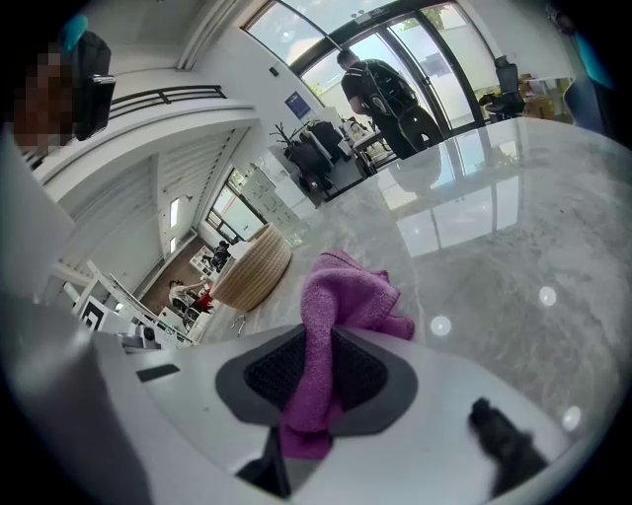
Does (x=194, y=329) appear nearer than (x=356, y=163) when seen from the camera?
Yes

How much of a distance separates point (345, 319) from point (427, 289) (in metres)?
0.08

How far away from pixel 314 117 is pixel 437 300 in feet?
9.93

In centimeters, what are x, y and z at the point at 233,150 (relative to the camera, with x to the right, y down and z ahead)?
(-199.1, -241.1, 278.4)

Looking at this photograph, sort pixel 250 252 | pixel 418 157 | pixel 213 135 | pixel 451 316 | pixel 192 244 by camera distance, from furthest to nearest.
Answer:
pixel 192 244 > pixel 213 135 > pixel 418 157 > pixel 250 252 > pixel 451 316

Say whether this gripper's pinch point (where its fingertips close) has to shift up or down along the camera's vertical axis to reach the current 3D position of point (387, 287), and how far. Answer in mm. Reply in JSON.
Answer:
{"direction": "up", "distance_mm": 27}

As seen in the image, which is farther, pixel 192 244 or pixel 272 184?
pixel 192 244

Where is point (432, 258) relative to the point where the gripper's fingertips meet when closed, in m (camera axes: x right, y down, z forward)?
(0.123, -0.048, 0.026)

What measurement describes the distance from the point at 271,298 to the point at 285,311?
0.07 metres

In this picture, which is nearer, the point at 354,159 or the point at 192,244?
the point at 354,159

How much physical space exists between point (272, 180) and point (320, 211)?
2.79m

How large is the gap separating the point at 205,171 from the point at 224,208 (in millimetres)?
1461

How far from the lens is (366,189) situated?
1.231ft

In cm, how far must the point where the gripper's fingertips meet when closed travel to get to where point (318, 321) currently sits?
1.5

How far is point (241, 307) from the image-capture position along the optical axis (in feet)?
0.94

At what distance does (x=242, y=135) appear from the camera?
251.2cm

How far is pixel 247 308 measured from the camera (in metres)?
0.29

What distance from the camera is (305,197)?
8.959 feet

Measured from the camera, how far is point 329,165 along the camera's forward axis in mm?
2343

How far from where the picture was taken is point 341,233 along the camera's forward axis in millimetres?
289

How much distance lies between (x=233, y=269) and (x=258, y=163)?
3.17 metres

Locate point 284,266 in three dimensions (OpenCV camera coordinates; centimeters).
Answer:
(-7.5, 2.8, 32.0)

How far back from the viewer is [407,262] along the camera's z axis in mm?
150

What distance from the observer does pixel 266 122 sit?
2.29m

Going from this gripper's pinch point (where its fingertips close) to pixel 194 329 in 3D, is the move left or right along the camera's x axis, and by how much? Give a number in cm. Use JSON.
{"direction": "left", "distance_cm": 173.5}

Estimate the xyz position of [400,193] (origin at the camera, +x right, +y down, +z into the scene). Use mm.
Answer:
(157, -116, 256)

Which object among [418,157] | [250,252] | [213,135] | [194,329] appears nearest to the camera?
[250,252]
